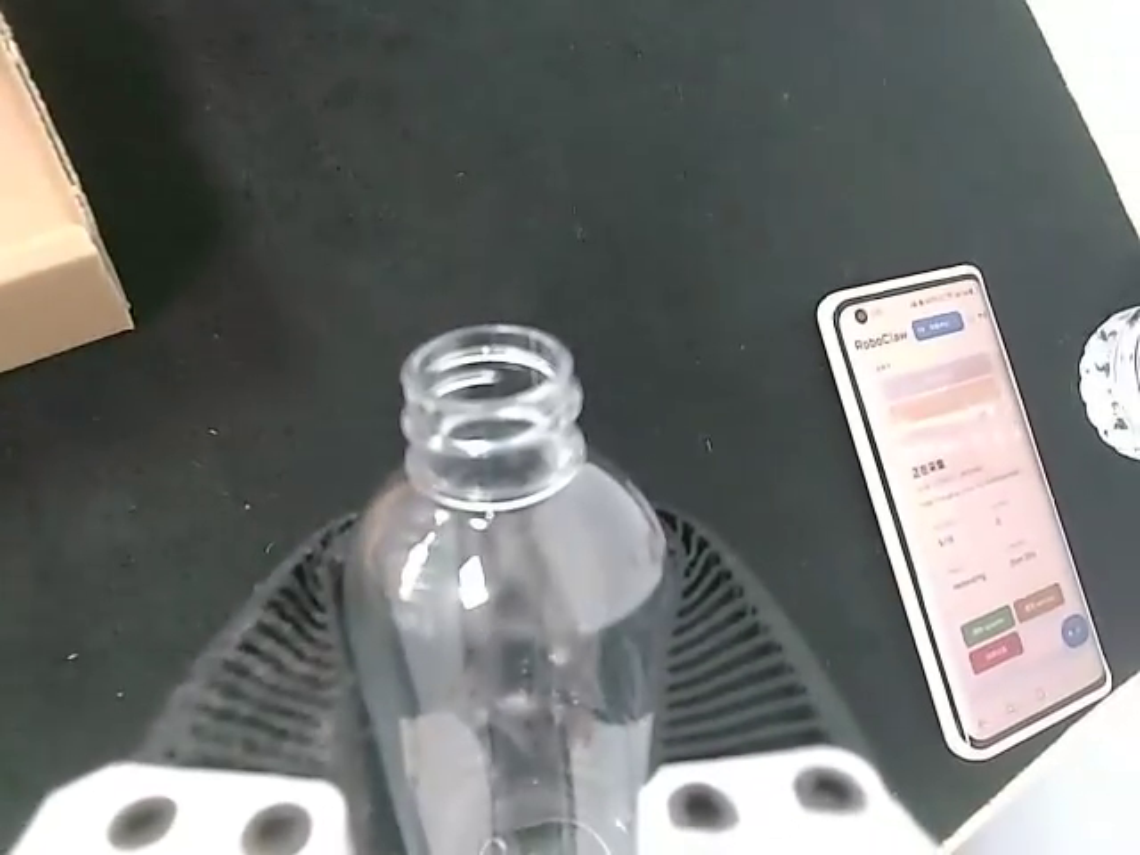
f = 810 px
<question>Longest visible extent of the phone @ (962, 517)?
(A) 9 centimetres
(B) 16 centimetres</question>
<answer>(B) 16 centimetres</answer>
